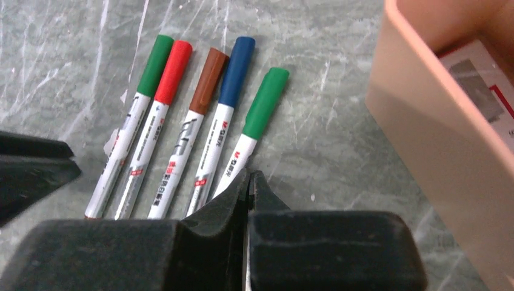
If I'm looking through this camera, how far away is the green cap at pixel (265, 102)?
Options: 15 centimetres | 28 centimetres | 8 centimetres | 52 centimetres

15 centimetres

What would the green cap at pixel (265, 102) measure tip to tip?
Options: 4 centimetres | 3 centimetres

4 centimetres

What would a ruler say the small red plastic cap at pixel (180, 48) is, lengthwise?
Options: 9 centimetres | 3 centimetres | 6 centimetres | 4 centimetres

4 centimetres

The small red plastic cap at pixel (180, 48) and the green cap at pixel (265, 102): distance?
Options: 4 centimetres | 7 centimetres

7 centimetres

